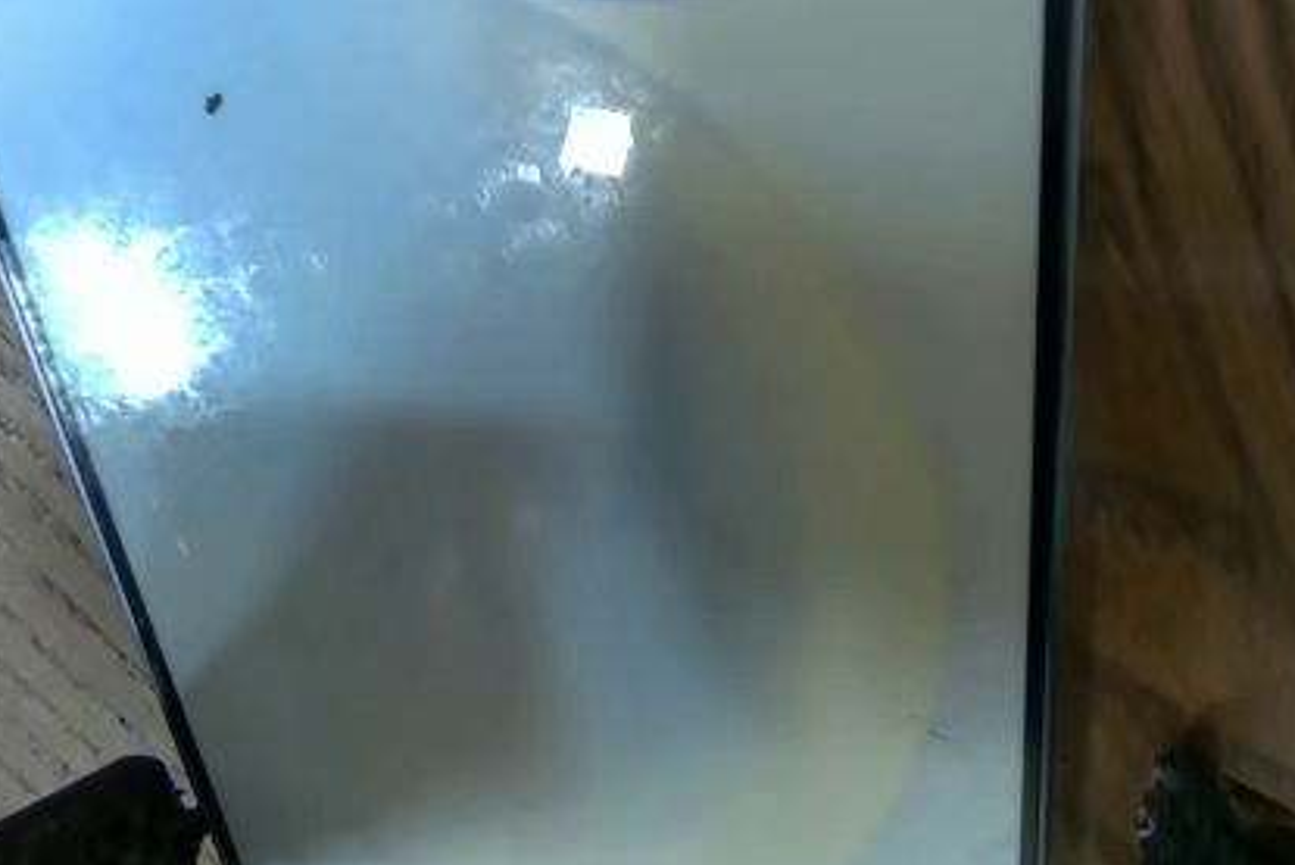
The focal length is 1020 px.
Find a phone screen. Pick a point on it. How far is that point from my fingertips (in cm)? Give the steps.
Where the fingertips would meet: at (670, 816), depth ≈ 9.5 cm
Phone screen: at (585, 426), depth ≈ 7.7 cm
Ahead = object depth - fingertip depth = 7.7 - 9.5 = -1.8 cm
Right of the fingertips ≈ -0.6 cm
Down from the fingertips ≈ -3.6 cm
Distance = √(ahead² + right² + down²) = √((-1.8)² + (-0.6)² + (-3.6)²) = 4.1 cm
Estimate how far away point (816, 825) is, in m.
0.089
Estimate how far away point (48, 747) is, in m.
0.102
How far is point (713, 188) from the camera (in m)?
0.069
